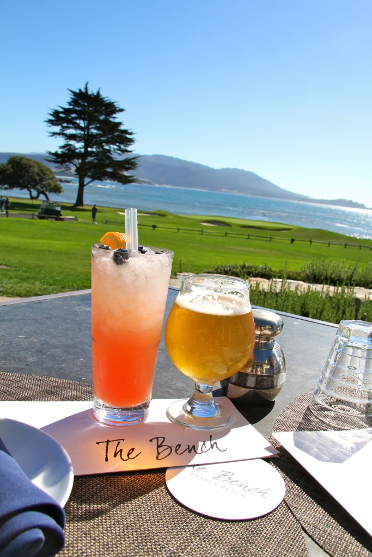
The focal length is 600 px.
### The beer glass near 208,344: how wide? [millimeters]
My estimate is 85 mm.

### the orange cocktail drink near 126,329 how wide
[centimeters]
Close to 6.5 cm.

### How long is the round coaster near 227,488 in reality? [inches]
Somewhere around 3.7 in.

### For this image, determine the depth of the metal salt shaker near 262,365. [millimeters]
610 mm from the camera.

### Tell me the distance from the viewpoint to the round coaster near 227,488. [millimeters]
Roughly 475 mm.

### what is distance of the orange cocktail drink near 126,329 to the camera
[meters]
The camera is 0.563 m from the orange cocktail drink near 126,329.

